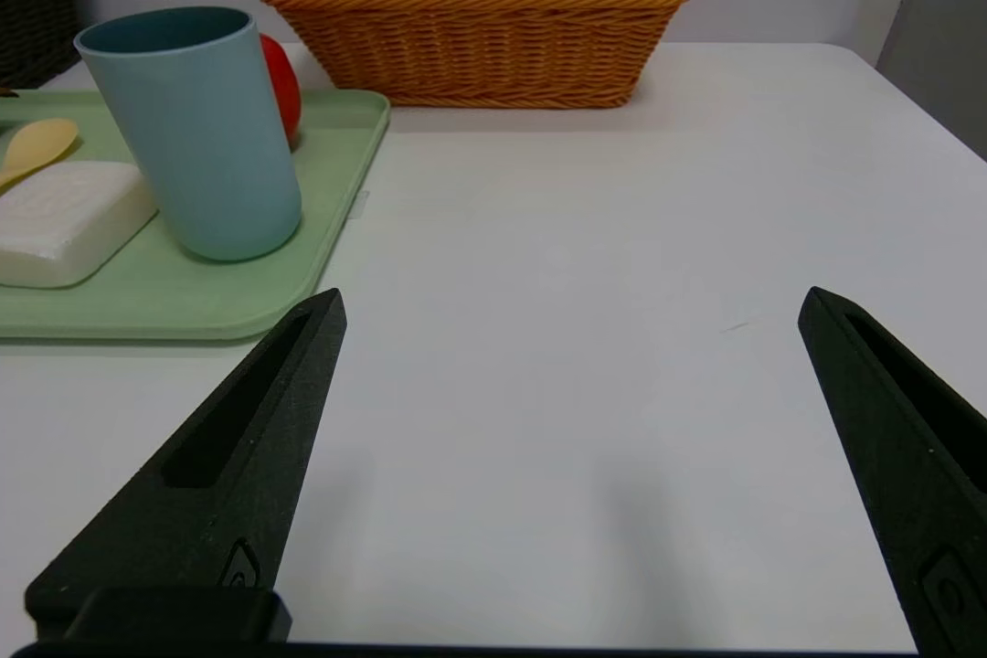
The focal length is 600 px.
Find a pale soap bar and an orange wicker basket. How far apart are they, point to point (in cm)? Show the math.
Pale soap bar: pixel (58, 225), depth ≈ 27.6 cm
Orange wicker basket: pixel (460, 53), depth ≈ 40.9 cm
Offset across the image ≈ 22.7 cm
Depth offset = 40.9 - 27.6 = 13.3 cm
Distance = √(offset across the image² + depth offset²) = √(22.7² + 13.3²) = 26.3 cm
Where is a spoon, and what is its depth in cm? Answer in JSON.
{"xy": [45, 138], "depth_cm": 38.8}
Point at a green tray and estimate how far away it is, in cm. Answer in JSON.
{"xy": [163, 295], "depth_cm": 27.8}
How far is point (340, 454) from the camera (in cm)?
21.4
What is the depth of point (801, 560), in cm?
18.4
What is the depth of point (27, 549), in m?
0.189
